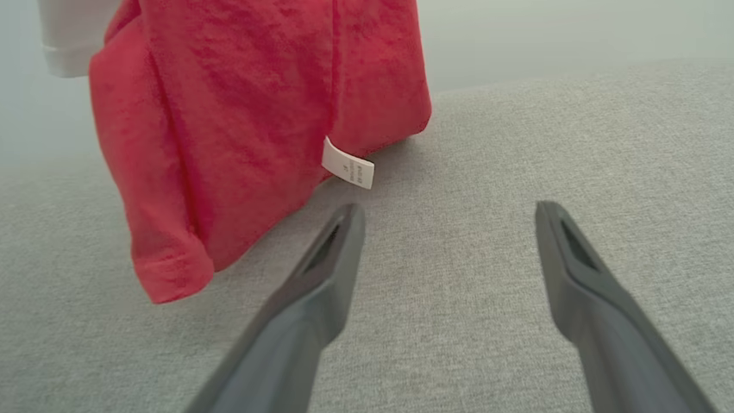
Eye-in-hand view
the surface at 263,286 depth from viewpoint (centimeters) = 24.9
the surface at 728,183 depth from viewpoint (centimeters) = 23.1
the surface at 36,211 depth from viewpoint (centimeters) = 38.1
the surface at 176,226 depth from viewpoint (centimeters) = 19.8
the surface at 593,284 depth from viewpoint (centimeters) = 7.6
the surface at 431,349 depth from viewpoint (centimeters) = 19.6
